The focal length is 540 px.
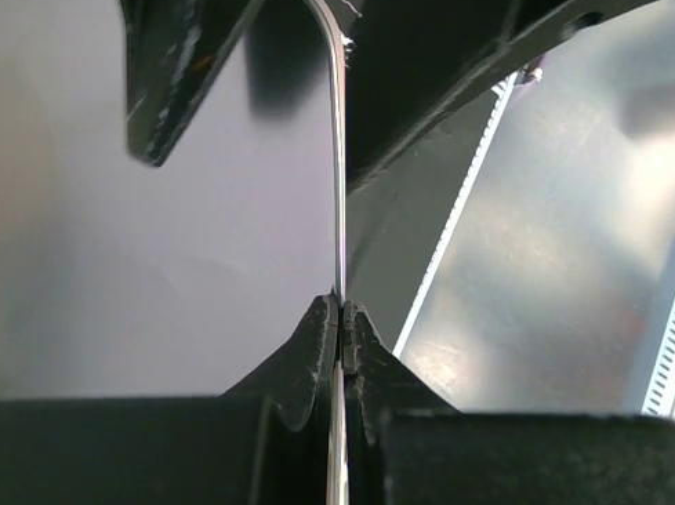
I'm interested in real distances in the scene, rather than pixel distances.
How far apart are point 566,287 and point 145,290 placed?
0.490 meters

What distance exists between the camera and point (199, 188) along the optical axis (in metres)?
0.157

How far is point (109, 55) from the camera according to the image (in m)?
0.149

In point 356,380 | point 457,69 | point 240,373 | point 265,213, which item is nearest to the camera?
point 356,380

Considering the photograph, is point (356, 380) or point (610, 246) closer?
point (356, 380)

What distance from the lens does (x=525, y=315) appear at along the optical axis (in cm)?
53.4

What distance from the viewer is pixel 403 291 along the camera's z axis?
0.465 m

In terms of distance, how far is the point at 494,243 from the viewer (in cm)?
51.6

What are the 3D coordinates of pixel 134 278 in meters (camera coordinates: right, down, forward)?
(-0.066, 0.008, 0.176)

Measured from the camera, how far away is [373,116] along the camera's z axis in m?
0.148

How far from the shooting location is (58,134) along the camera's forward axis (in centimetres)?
16.3

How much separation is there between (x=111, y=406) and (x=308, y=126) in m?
0.103

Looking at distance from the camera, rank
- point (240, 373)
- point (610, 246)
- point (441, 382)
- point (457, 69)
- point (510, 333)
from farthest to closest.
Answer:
point (610, 246) → point (510, 333) → point (441, 382) → point (240, 373) → point (457, 69)

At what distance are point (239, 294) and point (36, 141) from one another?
0.078 metres

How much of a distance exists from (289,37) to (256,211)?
1.92 inches

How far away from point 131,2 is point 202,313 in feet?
0.316

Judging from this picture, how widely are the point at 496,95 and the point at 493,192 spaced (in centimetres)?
9.5

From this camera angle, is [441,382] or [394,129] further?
[441,382]

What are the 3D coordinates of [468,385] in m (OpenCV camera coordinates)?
(0.122, 0.124, 0.500)

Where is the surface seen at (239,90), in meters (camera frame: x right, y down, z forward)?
(-0.025, -0.042, 0.137)

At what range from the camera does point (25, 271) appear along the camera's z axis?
184 mm

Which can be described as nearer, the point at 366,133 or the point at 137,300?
the point at 366,133

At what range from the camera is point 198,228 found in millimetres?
162
